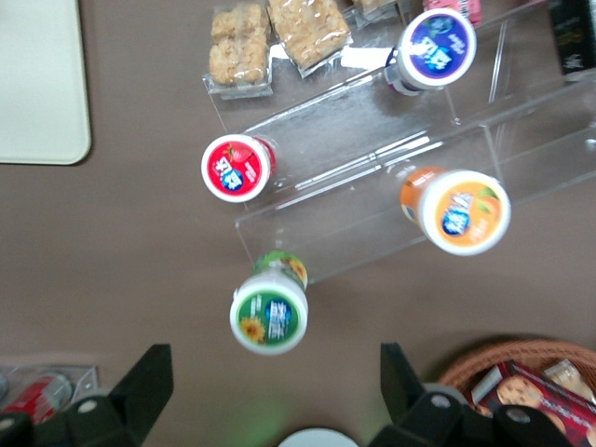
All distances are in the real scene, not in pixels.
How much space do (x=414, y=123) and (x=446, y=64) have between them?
171 millimetres

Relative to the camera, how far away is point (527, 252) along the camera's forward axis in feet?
1.53

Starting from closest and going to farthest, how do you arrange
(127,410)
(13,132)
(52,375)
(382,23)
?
1. (127,410)
2. (382,23)
3. (13,132)
4. (52,375)

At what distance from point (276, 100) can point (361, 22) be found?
13.2cm

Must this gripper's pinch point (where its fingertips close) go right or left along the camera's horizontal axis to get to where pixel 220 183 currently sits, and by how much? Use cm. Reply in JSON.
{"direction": "left", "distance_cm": 5.7}

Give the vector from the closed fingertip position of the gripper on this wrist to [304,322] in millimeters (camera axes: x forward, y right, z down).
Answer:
(97, 12, 16)

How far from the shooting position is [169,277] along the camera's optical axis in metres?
0.49

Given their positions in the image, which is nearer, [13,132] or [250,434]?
[13,132]

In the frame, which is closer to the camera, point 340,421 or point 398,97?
point 398,97

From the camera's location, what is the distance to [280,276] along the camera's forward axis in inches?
10.36

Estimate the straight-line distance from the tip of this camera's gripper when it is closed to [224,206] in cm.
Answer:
33.7

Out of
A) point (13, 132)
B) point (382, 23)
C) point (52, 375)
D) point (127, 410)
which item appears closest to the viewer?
point (127, 410)

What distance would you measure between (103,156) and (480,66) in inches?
18.94

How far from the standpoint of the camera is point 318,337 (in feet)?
1.65

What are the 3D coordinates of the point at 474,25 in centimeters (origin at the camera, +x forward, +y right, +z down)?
(36.7, 17.8, -20.5)

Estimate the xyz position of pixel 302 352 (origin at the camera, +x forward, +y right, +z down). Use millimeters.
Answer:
(508, 0, 182)

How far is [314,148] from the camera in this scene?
44.9cm

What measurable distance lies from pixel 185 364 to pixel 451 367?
380 millimetres

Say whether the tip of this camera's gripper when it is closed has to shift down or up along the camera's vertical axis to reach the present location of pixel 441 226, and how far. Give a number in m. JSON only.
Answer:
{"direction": "up", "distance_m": 0.052}

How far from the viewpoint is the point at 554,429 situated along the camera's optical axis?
8.5 cm

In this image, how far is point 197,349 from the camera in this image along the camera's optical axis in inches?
20.23

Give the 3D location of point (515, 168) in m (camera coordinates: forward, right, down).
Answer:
(0.444, 0.266, -0.070)

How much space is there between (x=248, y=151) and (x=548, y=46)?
0.38m

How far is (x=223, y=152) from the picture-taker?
288 mm

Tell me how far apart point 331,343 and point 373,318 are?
0.224 ft

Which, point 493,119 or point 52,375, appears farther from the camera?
point 52,375

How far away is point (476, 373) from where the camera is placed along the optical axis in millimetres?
456
